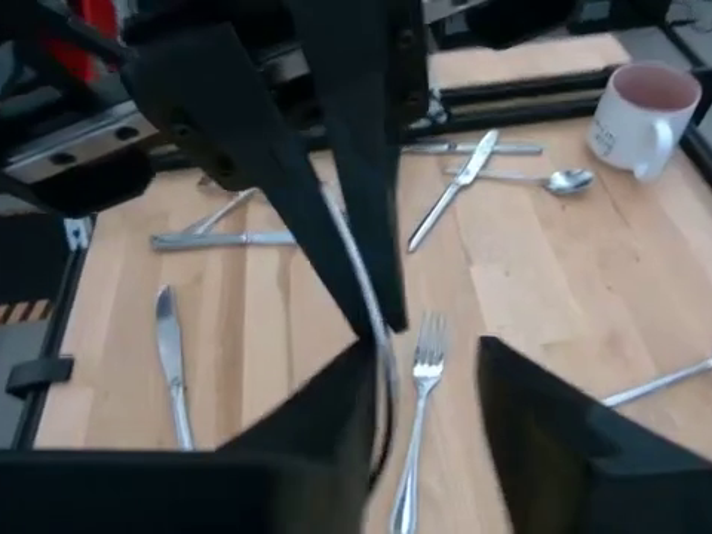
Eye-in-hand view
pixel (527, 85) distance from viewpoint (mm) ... 635
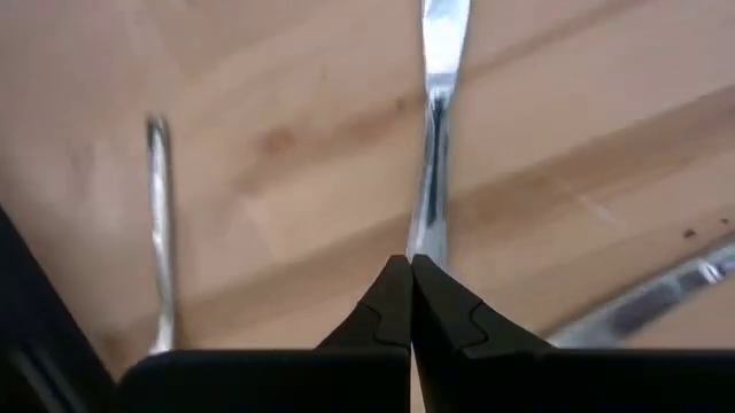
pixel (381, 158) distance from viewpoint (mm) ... 165
